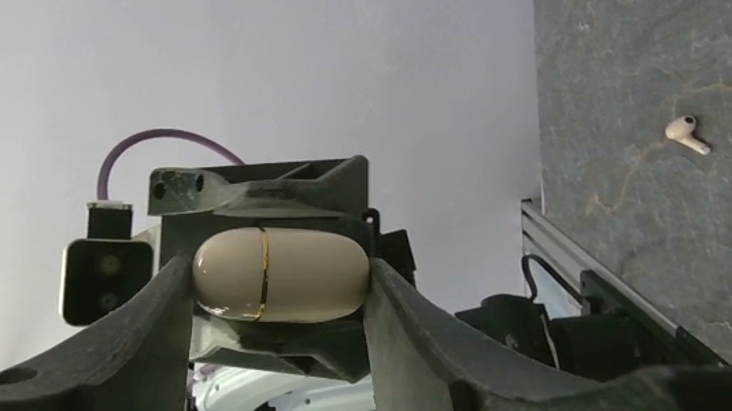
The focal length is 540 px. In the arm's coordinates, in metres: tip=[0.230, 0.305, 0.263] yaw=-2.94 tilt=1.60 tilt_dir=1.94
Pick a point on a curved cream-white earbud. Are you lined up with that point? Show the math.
Curved cream-white earbud: at (681, 128)
Going straight down, the gripper lands: right of the picture
Offset right in the picture ~ 0.183 m (measured in the arm's xy plane; from this camera angle, the point appears left of the landing spot)
Offset up in the picture ~ -0.155 m
Picture right, in the arm's axes = (cos(yaw), sin(yaw)) = (cos(-2.94), sin(-2.94)) = (-0.980, -0.200)
Picture up, in the arm's axes = (-sin(yaw), cos(yaw)) = (0.200, -0.980)
Move = offset right * picture right + offset up * picture up = 0.183 * (-0.980, -0.200) + (-0.155) * (0.200, -0.980) = (-0.210, 0.115) m
Goal = tip + move = (0.230, 0.305) + (-0.210, 0.115) = (0.020, 0.420) m
Length of the move = sqrt((-0.210)**2 + 0.115**2) = 0.239 m
Lined up (within 0.02 m)? 0.239 >= 0.02, so no
